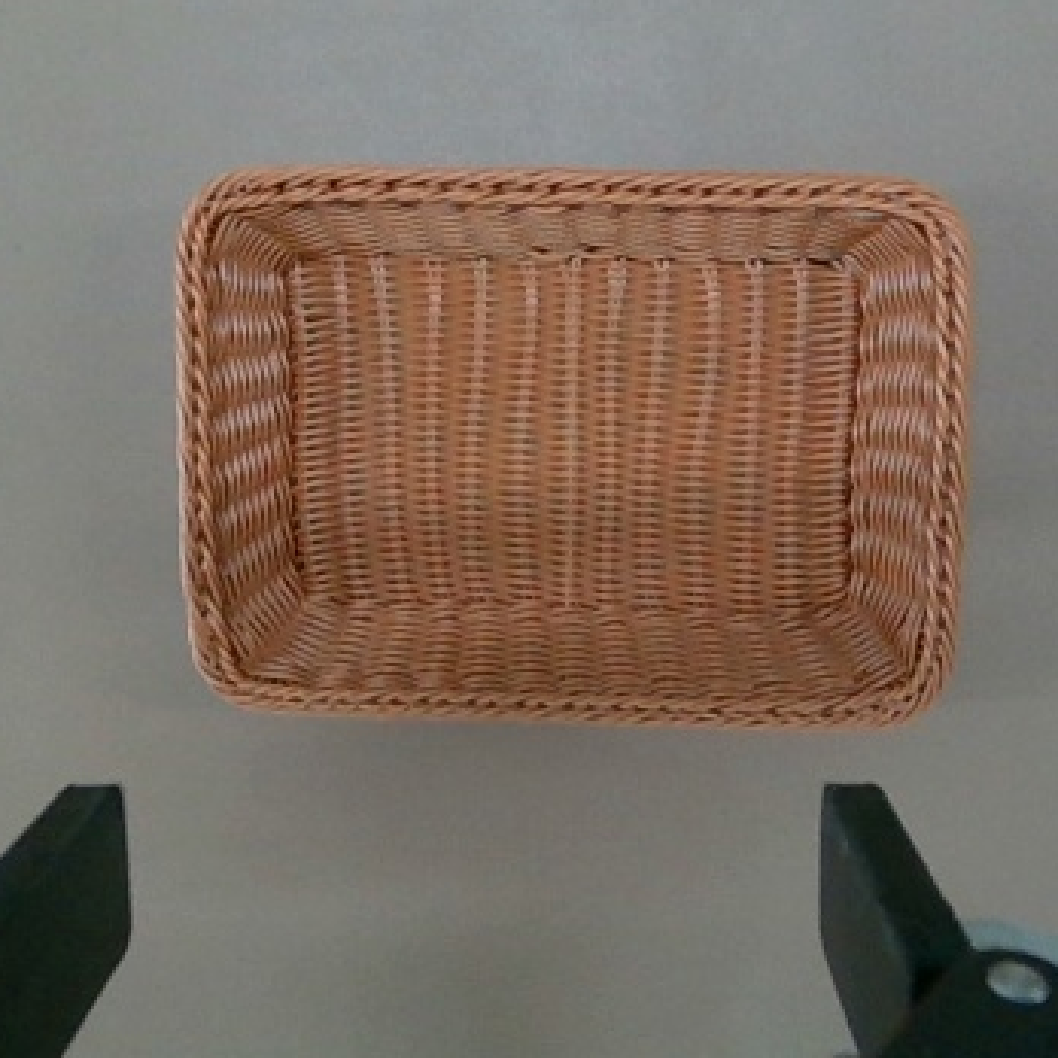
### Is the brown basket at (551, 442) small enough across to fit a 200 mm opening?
No

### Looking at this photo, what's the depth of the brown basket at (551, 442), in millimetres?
Close to 576 mm.

